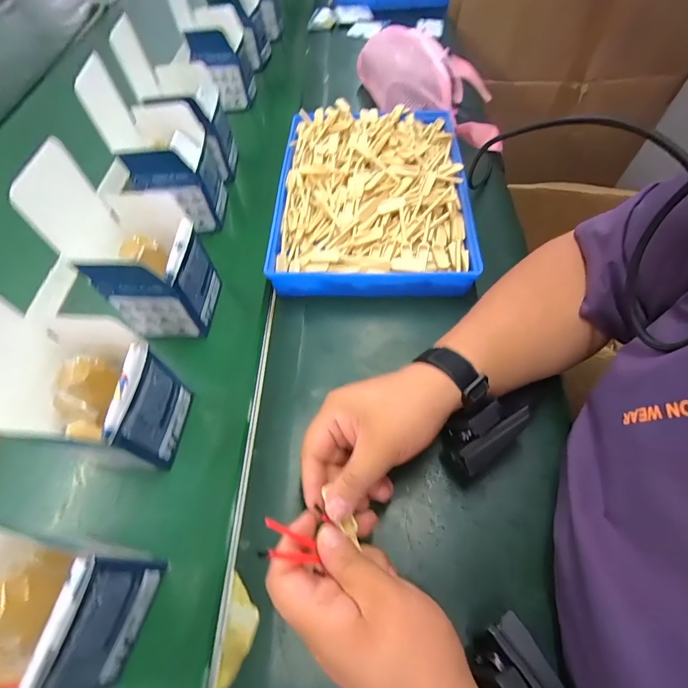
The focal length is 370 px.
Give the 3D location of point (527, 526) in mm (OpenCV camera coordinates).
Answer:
(145, 144, 298)

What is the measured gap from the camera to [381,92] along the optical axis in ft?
1.95

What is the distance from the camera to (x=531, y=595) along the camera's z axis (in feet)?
0.90

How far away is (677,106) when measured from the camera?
3.292 ft

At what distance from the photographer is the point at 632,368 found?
246mm

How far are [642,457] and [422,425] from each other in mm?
129

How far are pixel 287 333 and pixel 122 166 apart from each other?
10.06 inches

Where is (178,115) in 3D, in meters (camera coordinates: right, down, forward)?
(-0.197, -0.273, 0.444)

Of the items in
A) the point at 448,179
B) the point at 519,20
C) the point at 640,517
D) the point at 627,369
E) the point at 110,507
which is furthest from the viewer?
the point at 519,20

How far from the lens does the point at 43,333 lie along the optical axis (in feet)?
0.97

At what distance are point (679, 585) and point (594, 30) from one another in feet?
3.57

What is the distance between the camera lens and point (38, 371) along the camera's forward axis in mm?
294

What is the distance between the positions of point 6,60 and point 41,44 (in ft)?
0.26

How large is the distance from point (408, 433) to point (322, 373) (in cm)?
13.2

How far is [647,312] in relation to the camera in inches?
10.83

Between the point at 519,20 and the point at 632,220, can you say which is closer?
the point at 632,220

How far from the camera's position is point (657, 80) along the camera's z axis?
3.071 feet

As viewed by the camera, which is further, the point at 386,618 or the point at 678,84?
the point at 678,84

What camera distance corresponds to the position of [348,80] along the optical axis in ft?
2.15

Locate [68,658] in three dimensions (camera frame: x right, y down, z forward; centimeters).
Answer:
(-15.9, 18.1, 21.7)

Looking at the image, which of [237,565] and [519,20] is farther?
[519,20]

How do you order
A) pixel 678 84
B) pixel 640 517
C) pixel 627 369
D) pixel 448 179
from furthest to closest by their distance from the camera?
1. pixel 678 84
2. pixel 448 179
3. pixel 627 369
4. pixel 640 517

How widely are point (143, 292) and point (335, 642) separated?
0.32 m
